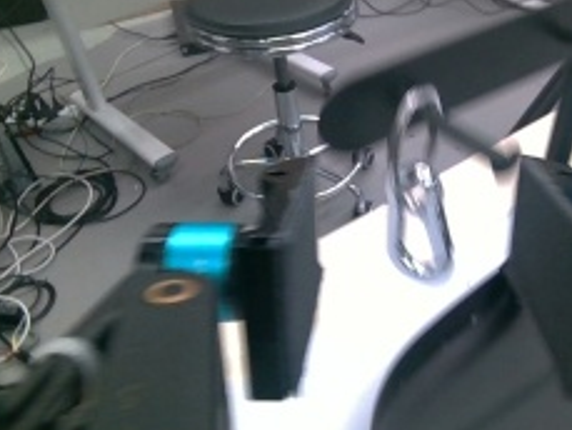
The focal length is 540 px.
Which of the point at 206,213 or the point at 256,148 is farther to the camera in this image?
the point at 256,148

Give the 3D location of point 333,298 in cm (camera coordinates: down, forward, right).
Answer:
(5.0, 32.7, 3.0)

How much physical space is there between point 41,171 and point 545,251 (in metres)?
1.609

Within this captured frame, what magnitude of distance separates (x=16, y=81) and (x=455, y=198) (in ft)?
6.043

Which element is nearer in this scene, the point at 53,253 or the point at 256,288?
the point at 256,288

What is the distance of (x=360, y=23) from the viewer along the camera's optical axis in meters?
2.008

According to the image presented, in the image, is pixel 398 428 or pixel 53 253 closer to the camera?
pixel 398 428

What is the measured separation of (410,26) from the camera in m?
1.953

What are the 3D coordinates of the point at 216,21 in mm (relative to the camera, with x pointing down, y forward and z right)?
(-326, 930, -114)

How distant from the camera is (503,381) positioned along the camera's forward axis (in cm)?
27.0

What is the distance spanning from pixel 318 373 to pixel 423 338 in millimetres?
62

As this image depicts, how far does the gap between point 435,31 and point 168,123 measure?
39.41 inches

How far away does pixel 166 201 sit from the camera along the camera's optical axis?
1.397m

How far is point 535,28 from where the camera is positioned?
15.6cm

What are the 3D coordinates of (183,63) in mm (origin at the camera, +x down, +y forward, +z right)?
(-521, 1923, -343)

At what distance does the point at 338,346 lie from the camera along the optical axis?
302 mm

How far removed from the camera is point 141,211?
4.521 feet

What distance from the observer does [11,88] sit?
6.059 feet

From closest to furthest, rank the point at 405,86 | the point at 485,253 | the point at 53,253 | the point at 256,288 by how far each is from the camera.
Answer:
the point at 256,288 < the point at 405,86 < the point at 485,253 < the point at 53,253

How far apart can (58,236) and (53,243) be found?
0.021 metres

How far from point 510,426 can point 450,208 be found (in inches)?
6.42

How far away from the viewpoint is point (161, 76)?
1.879 meters

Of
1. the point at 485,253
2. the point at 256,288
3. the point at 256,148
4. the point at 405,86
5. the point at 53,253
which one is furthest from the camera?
the point at 256,148
